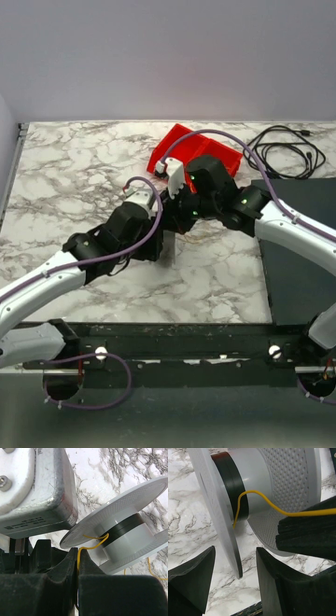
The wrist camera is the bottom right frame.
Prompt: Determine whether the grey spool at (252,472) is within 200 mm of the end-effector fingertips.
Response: Yes.

